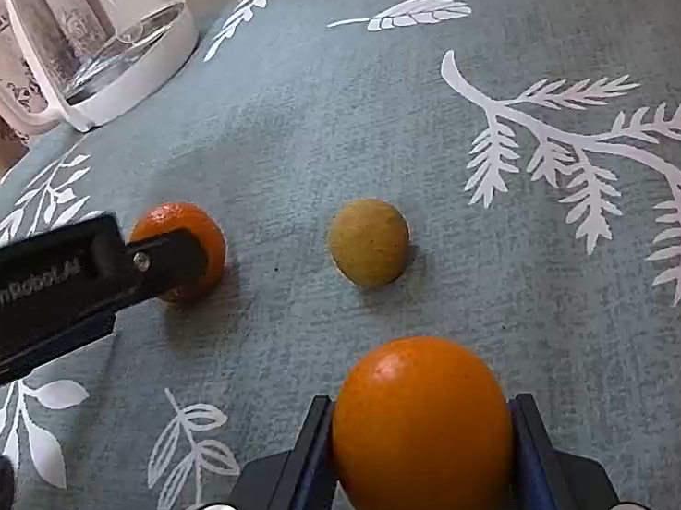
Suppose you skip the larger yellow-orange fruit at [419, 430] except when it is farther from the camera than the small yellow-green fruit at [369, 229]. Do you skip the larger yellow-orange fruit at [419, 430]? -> yes
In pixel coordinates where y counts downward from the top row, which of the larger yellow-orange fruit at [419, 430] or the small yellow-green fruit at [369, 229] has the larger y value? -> the larger yellow-orange fruit
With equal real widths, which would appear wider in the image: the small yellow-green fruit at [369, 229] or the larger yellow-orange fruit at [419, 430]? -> the larger yellow-orange fruit
